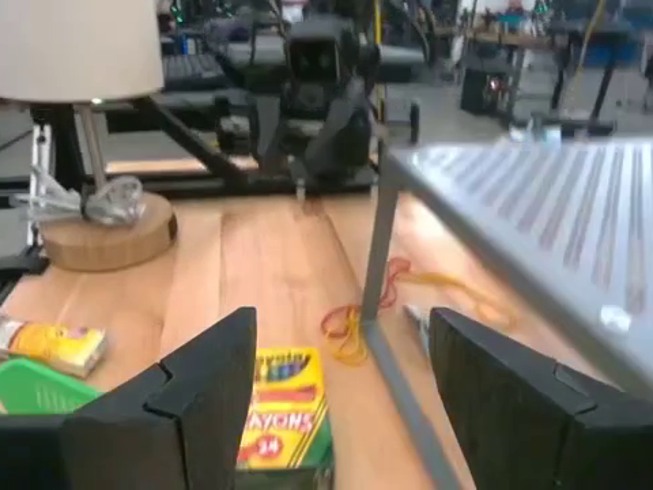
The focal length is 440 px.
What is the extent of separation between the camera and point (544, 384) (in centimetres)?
7.0

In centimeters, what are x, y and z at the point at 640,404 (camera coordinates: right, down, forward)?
(4.5, 2.3, 6.4)

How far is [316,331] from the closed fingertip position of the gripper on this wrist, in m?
0.273

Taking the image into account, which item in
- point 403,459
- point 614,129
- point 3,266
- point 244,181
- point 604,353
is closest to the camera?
point 604,353

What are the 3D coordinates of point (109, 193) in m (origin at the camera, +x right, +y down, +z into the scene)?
(-0.229, -0.054, 0.456)

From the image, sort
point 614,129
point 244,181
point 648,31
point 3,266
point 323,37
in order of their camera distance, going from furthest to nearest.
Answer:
1. point 648,31
2. point 614,129
3. point 244,181
4. point 3,266
5. point 323,37

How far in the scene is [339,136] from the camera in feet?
1.132

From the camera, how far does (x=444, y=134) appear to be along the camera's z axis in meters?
3.993

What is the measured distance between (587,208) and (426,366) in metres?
0.170

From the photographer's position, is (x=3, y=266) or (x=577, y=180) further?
(x=3, y=266)

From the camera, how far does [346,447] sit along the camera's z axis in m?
0.278

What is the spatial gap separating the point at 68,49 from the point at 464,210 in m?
0.336

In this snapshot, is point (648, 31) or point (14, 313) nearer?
point (14, 313)

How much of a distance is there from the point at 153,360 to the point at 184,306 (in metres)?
0.069

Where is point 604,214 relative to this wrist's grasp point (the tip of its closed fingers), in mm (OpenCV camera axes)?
(135, -35, 119)

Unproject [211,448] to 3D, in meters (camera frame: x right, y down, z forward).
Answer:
(-0.018, 0.032, 0.069)

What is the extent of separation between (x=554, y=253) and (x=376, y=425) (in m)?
0.170

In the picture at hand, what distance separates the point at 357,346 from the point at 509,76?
4.872 meters

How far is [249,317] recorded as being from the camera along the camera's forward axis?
0.098 m

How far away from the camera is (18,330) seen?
326mm

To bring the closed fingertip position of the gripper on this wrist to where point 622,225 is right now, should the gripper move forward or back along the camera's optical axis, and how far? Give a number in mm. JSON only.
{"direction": "forward", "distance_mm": 107}

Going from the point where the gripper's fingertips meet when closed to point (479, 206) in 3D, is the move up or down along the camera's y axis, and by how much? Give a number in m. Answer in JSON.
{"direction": "up", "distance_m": 0.039}

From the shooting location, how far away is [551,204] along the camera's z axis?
236 millimetres

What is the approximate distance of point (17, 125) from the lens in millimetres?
3833

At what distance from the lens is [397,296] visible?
429mm

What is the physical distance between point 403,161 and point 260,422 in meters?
0.187

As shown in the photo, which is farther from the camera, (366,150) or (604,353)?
(366,150)
